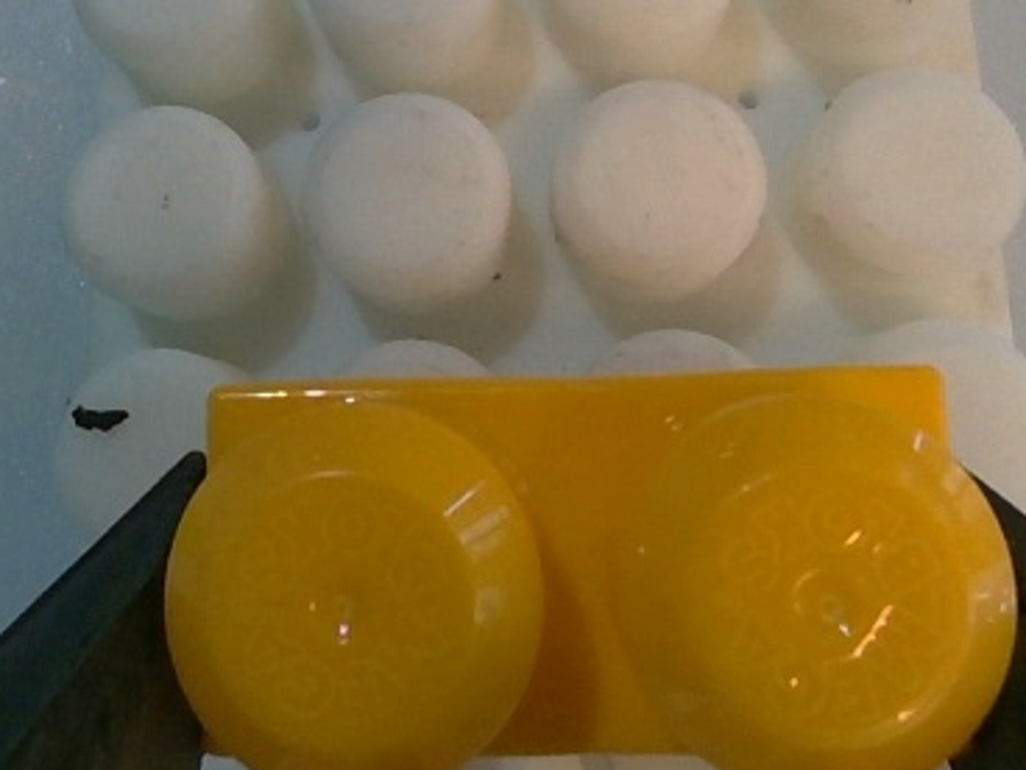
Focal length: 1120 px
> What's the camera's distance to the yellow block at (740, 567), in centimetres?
around 7.1 centimetres
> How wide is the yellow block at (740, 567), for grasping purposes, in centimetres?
around 2.8 centimetres
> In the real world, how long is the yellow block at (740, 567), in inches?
around 2.2 inches
